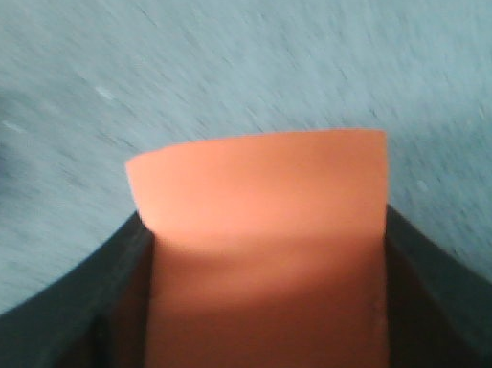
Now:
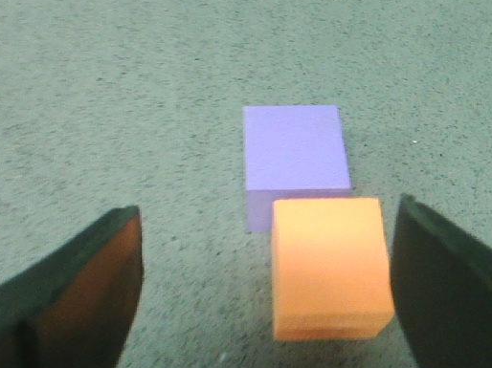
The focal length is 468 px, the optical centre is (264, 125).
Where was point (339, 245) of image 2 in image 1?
out of view
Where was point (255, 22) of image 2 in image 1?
out of view
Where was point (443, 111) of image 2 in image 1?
[147, 41]
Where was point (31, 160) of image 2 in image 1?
out of view
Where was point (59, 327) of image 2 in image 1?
on the gripper
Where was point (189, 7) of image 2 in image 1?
out of view
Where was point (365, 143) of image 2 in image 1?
[27, 103]
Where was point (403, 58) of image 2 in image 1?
out of view
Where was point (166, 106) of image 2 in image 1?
out of view
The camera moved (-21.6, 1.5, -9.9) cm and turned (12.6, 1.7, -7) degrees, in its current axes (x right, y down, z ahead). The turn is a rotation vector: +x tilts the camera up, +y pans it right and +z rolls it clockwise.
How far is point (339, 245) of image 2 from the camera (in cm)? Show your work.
In image 1: out of view, so can't triangulate
Depth by eye ≈ 24.9 cm
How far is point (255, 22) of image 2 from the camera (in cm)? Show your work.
In image 1: out of view, so can't triangulate
Depth by eye ≈ 43.2 cm
